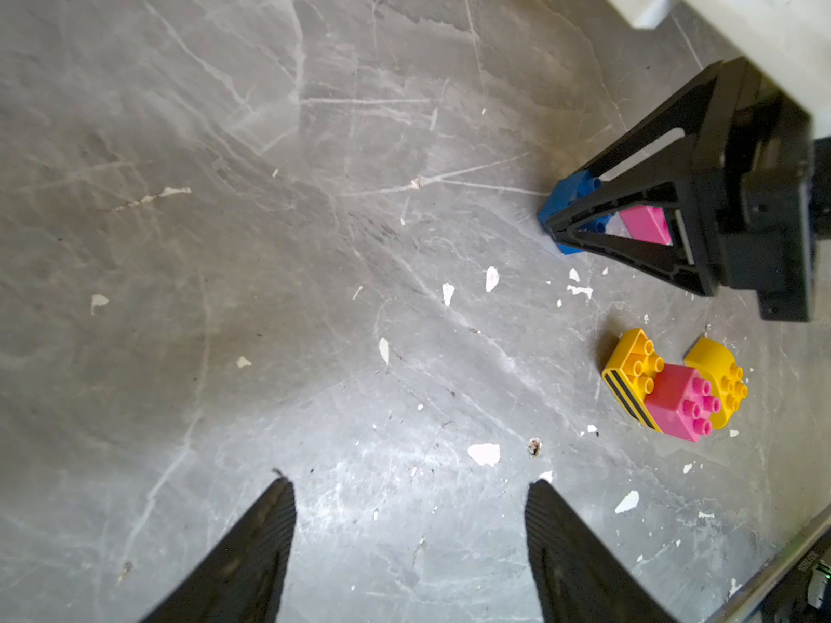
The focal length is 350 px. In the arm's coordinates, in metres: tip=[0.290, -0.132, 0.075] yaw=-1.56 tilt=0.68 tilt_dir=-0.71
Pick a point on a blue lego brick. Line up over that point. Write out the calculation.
Blue lego brick: pixel (576, 185)
Where the gripper would land: (336, 429)
Error right in the image ≈ 0.124 m
Error up in the image ≈ 0.112 m
Image right, in the arm's axes = (cos(yaw), sin(yaw)) = (cos(-1.56), sin(-1.56)) = (0.011, -1.000)
Image up, in the arm's axes = (-sin(yaw), cos(yaw)) = (1.000, 0.011)
Move = error right · image right + error up · image up = 0.124 · (0.011, -1.000) + 0.112 · (1.000, 0.011) = (0.113, -0.123) m
Goal = tip + move = (0.290, -0.132) + (0.113, -0.123) = (0.403, -0.255) m
Length of the move = √(0.113² + (-0.123)²) = 0.167 m
Lined up before the move (within 0.02 m)? 0.167 ≥ 0.02, so no
